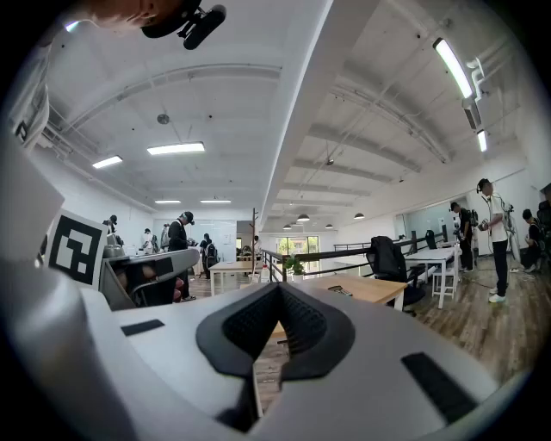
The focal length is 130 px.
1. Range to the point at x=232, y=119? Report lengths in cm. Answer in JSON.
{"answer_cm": 233.0}
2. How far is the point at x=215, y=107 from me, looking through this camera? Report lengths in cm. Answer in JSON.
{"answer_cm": 196.8}
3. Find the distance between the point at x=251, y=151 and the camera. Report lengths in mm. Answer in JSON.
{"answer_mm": 3421}
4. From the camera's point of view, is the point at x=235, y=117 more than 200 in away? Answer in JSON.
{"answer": false}
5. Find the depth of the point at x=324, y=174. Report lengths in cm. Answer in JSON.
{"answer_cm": 471.0}
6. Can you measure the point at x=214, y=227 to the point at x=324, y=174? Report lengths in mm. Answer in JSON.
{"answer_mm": 5245}
